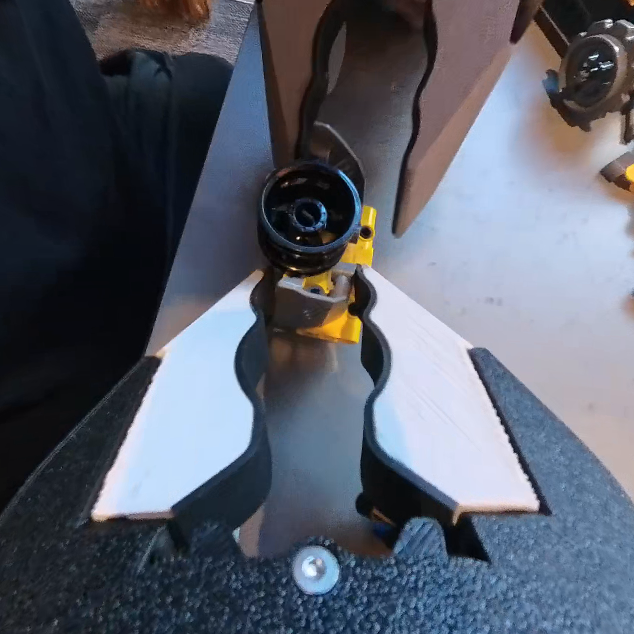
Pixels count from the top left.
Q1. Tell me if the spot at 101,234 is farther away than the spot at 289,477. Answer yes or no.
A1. Yes

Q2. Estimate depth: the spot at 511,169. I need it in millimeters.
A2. 192 mm

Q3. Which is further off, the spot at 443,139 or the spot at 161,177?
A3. The spot at 161,177

